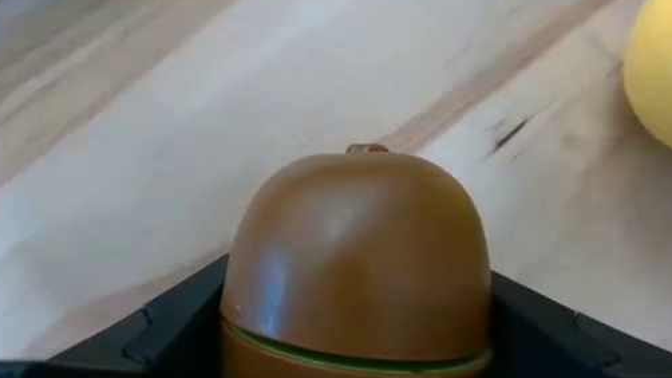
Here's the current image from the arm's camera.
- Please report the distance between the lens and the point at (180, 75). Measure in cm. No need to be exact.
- Depth: 11cm.
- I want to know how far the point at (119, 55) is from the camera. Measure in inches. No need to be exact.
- I'd say 4in.
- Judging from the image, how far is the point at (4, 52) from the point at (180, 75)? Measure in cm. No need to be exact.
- Just about 4cm.
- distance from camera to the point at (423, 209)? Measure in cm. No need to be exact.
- Somewhere near 8cm.
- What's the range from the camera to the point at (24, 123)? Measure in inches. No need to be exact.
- Looks like 4in.
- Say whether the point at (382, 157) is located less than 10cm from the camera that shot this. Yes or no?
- yes
